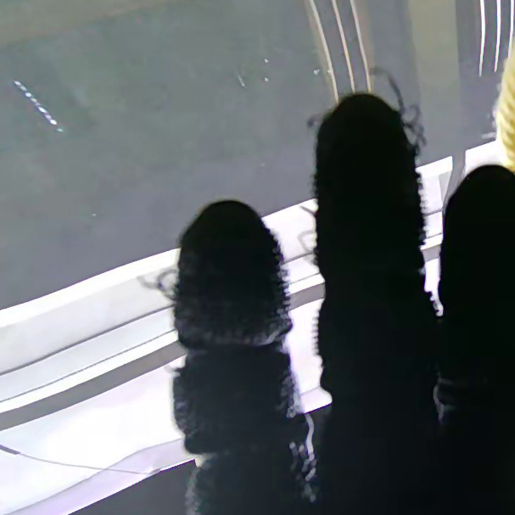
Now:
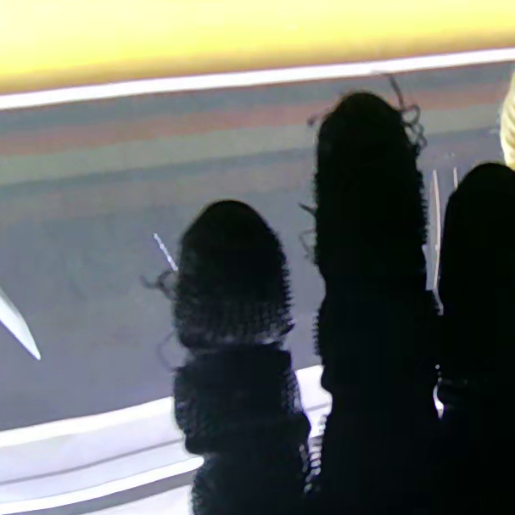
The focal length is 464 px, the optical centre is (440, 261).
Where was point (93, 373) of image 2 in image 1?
[8, 258]
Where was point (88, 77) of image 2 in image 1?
out of view
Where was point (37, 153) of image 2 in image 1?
out of view
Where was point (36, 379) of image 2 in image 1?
out of view
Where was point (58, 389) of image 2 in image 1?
out of view
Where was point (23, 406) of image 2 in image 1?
out of view
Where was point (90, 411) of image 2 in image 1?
[20, 300]
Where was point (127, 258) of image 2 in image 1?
out of view
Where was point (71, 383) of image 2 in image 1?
out of view
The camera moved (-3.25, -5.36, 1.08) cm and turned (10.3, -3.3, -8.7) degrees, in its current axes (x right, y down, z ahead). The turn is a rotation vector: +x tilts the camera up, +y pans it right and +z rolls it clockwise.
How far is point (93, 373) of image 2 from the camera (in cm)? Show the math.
Match in image 1: (8, 258)
Lens distortion: too large to triangulate
Depth ~ 26.0 cm
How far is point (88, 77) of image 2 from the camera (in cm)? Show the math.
Match in image 1: out of view, so can't triangulate
Depth ~ 17.4 cm
